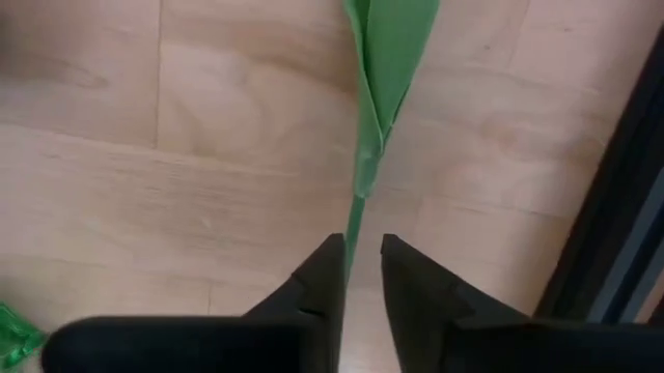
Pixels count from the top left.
the folded leaf at x=389, y=52 forward offset from the gripper tips along the gripper's pointing direction (millimetres) = 6
the thin green flower stem at x=352, y=223 distance from fingertips (millimetres) = 11
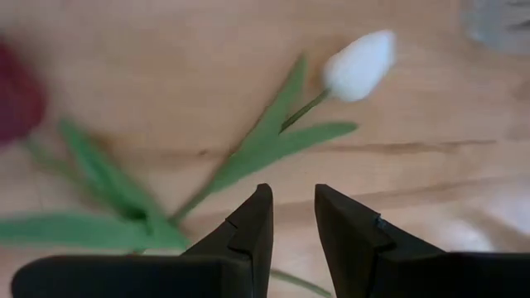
the dark red tulip bud at x=14, y=95 forward offset from the gripper tips along the gripper's pointing direction (millimetres) = 35
